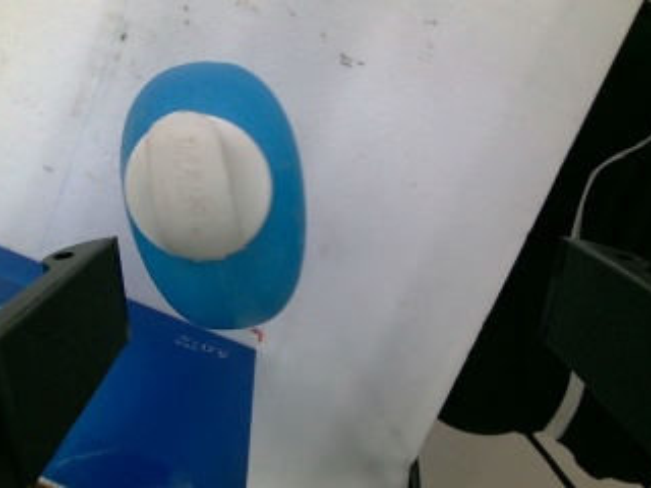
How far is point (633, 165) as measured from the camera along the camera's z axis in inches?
15.97

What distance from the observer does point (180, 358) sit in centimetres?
23.9

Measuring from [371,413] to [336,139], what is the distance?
19.7 cm

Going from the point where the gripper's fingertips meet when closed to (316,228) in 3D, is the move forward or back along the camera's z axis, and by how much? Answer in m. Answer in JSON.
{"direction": "forward", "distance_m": 0.183}

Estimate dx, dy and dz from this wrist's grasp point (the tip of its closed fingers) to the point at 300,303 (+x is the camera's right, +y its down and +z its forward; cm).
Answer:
(-2.0, 3.4, 19.0)

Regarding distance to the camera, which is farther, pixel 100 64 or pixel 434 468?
pixel 434 468

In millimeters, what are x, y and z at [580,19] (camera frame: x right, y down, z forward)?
(167, -147, 299)

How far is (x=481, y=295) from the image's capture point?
1.052 feet

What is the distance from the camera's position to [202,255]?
9.9 cm

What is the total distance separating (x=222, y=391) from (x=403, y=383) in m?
0.147

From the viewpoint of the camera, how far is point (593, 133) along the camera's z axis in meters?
0.412

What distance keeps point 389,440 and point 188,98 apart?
0.966ft

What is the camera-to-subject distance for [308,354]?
12.21 inches

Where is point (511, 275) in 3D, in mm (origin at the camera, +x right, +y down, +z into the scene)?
(169, 29, 414)

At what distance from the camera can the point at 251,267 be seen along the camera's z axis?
12.4 centimetres

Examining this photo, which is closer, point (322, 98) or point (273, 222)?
point (273, 222)

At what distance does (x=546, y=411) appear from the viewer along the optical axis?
17.67 inches

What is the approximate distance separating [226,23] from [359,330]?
219mm

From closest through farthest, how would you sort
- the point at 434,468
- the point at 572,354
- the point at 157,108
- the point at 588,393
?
the point at 572,354
the point at 157,108
the point at 588,393
the point at 434,468

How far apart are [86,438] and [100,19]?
0.784ft

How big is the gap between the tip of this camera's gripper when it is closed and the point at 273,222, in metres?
0.022

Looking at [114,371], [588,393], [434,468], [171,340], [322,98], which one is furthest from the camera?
[434,468]

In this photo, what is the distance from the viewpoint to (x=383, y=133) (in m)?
0.294

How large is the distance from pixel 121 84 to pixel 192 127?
0.221 metres

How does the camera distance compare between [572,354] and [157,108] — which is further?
[157,108]

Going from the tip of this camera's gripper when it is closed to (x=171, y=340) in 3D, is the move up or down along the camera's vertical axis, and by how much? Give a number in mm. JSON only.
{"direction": "down", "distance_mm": 50}

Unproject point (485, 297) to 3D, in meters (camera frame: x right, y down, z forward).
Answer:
(0.113, 0.038, 0.321)
